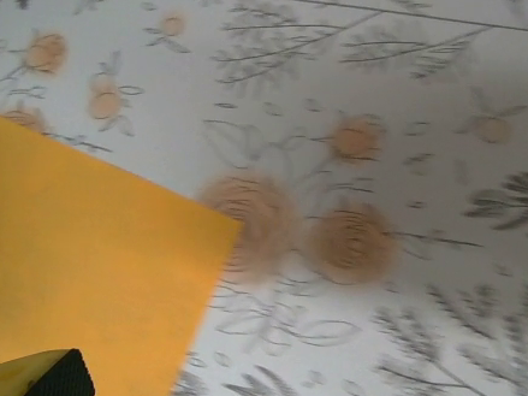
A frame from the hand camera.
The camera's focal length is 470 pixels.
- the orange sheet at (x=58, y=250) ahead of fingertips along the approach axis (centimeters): 9.0
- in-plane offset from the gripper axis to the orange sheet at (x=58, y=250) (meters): left: 0.102, down: 0.029
